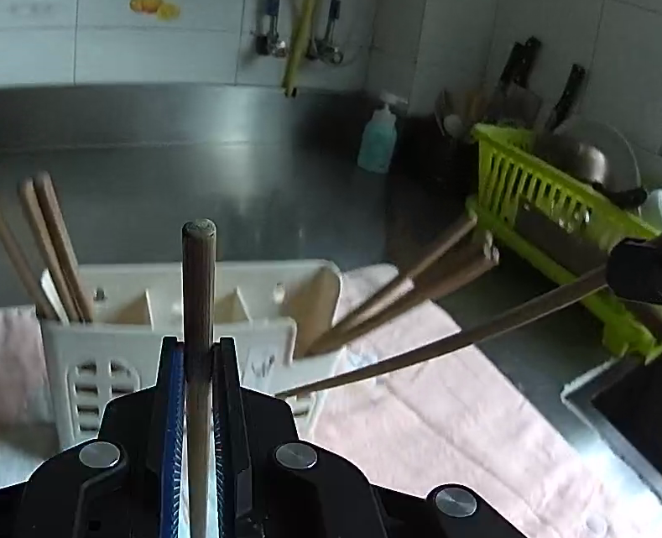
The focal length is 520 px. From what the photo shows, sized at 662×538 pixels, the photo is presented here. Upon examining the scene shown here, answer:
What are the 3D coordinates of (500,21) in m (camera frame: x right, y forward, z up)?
(0.421, 1.059, 0.545)

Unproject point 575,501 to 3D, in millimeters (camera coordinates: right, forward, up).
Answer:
(231, 395, -206)

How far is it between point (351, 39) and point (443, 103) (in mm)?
248

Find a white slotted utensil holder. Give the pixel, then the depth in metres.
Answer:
(285,297), 0.368 metres

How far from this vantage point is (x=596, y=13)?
0.857 meters

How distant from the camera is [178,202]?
749 mm

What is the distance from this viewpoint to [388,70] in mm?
1089

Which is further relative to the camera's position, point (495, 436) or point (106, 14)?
point (106, 14)

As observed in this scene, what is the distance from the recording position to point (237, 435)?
87 mm

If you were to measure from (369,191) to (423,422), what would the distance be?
57.8cm

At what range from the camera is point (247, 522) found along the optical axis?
0.072m

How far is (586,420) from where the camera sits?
0.524m

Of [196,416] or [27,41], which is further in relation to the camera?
[27,41]

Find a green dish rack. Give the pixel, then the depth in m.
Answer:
(558, 201), 0.702 m

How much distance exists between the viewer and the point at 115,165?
2.704 feet

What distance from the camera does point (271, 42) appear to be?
0.973m

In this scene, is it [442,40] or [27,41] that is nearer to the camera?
[27,41]

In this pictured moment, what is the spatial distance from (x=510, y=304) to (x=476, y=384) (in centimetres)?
22.4

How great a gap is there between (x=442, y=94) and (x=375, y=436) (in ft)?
2.872
